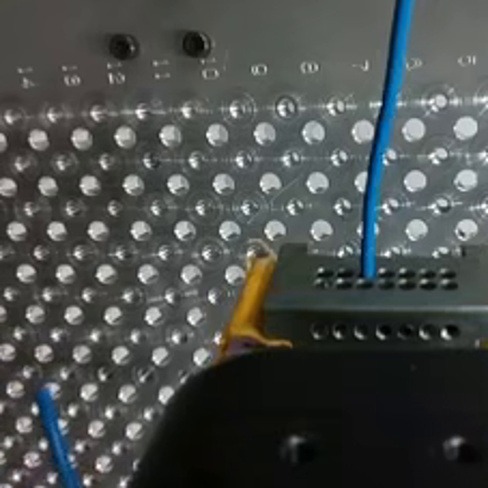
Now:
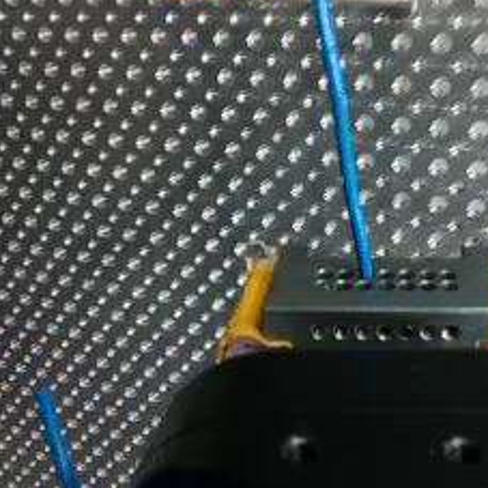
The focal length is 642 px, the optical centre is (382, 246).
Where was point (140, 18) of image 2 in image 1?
out of view
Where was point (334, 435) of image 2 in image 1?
on the gripper
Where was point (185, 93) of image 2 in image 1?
out of view
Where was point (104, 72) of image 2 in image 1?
out of view
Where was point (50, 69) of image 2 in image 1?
out of view
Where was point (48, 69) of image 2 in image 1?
out of view
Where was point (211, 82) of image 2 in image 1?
out of view
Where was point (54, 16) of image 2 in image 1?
out of view
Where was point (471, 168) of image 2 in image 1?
out of view
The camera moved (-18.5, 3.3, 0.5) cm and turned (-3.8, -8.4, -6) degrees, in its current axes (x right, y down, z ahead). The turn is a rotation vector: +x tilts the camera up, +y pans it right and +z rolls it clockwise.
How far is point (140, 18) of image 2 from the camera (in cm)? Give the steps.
Same point in image 1: out of view, so can't triangulate
Estimated depth: about 35.8 cm
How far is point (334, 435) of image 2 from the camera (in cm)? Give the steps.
Same point in image 1: it moves with the camera, so can't triangulate
Estimated depth: about 7.3 cm
